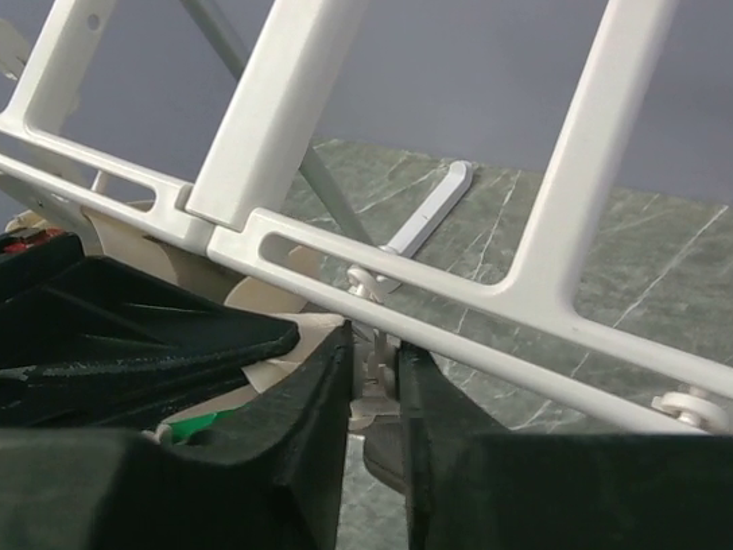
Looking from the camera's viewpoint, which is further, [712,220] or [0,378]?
[712,220]

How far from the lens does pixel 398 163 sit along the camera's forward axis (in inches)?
31.48

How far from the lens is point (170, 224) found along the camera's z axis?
145mm

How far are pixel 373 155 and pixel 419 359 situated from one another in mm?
748

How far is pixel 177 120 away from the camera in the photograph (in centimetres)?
91.3

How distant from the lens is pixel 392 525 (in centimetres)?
48.9

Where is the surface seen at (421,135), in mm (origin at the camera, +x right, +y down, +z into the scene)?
(80, -202, 766)

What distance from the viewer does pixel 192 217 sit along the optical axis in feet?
0.469

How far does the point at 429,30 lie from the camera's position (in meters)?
0.600

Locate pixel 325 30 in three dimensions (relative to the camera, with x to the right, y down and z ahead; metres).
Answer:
(-0.011, -0.065, 0.140)

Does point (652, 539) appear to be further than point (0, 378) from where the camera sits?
No

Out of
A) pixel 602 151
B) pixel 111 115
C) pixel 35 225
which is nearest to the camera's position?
pixel 602 151

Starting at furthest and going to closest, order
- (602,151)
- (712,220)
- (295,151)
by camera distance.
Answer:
(712,220) → (295,151) → (602,151)

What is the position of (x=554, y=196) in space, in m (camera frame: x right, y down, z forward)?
(0.043, -0.018, 0.119)

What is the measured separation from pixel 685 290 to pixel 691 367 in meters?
0.469

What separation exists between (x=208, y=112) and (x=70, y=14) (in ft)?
2.667

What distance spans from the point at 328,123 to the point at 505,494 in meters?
0.910

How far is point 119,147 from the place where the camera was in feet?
2.813

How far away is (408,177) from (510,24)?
27.9 cm

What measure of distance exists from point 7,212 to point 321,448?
0.860 meters

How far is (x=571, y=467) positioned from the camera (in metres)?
0.032

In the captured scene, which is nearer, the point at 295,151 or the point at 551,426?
the point at 295,151

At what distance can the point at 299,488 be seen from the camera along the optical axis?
0.211ft
